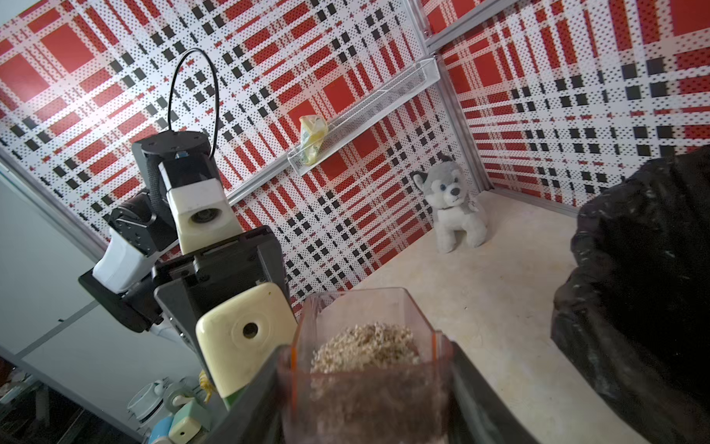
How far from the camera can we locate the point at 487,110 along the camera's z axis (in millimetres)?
690

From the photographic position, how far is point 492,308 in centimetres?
51.6

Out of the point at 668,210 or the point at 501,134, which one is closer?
the point at 668,210

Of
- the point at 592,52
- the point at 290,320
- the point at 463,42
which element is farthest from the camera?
the point at 463,42

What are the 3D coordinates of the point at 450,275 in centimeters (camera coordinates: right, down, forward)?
(24.1, 12.5, 64.7)

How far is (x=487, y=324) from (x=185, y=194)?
0.528m

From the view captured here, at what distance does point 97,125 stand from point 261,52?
41.6cm

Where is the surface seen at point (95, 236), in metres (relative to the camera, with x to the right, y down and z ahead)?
(-0.665, 0.034, 0.690)

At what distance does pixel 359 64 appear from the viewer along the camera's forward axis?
0.723 metres

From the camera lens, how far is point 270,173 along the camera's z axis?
0.732 meters

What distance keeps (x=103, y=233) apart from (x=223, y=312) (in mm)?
780

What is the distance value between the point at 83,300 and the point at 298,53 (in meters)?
0.877

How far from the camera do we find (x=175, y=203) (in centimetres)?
17.5

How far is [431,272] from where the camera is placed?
69.7cm

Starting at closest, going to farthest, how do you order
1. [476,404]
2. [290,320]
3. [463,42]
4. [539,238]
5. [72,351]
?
[476,404] → [290,320] → [539,238] → [463,42] → [72,351]

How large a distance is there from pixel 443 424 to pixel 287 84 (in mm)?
766

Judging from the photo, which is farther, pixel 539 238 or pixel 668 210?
pixel 539 238

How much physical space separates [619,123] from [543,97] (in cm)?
14.3

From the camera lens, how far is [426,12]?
0.692m

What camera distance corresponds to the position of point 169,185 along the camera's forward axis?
7.08 inches

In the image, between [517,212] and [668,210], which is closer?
[668,210]

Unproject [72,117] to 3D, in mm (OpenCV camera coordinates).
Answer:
(-647, -223, 616)

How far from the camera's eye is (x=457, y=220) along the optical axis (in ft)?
2.197
